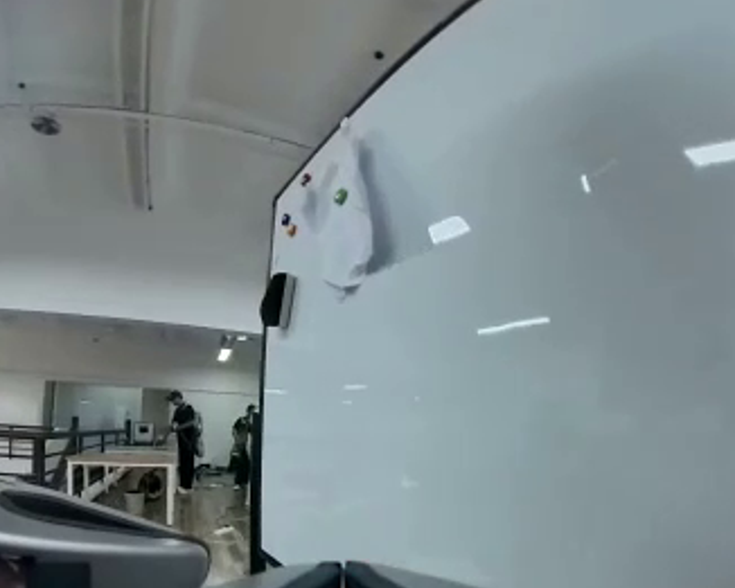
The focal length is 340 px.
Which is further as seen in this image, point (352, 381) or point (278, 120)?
point (278, 120)

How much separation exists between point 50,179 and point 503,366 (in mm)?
4064

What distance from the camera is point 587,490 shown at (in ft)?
0.703

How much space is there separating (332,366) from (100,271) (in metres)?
3.546

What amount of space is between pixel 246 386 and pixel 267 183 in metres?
3.308

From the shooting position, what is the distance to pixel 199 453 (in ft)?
14.179

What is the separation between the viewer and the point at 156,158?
280.6 cm

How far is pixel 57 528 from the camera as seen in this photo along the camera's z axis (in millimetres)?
68

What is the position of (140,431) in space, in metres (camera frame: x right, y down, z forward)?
(-3.596, 1.982, 4.360)

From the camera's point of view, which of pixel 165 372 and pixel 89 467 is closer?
pixel 89 467

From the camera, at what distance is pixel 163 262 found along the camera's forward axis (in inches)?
129.49

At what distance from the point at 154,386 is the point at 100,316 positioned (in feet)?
7.519

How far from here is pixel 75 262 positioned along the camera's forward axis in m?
2.804

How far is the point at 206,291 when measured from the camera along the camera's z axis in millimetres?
3470

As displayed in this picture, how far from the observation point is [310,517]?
1.566ft

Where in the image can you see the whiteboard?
(672,341)

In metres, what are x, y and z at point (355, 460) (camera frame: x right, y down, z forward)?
(-0.015, 0.230, 0.432)

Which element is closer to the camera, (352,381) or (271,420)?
(352,381)
